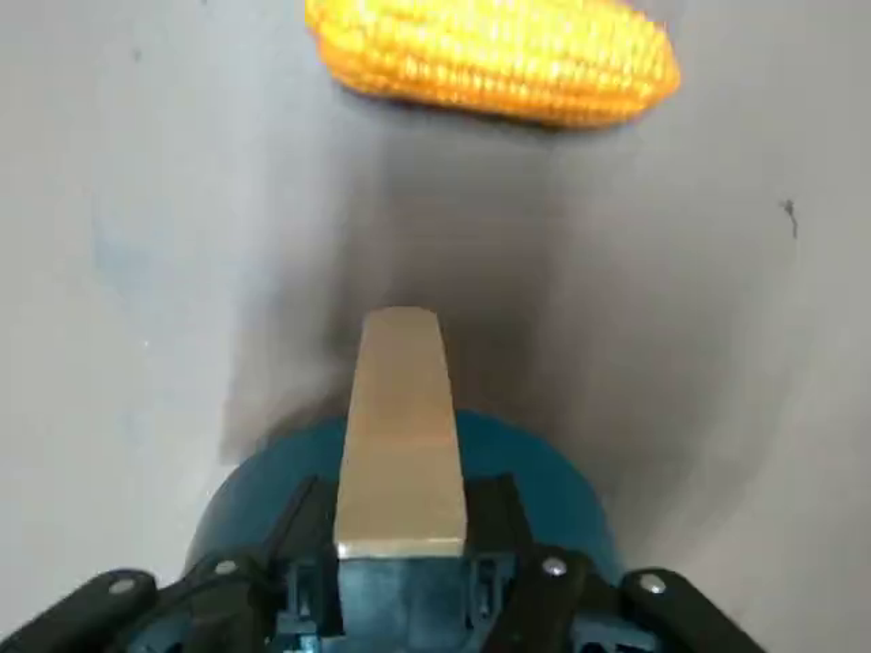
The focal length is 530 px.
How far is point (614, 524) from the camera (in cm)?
32.0
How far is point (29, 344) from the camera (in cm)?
24.8
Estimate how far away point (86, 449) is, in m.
0.274
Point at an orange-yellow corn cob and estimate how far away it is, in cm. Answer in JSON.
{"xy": [490, 57], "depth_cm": 17.1}
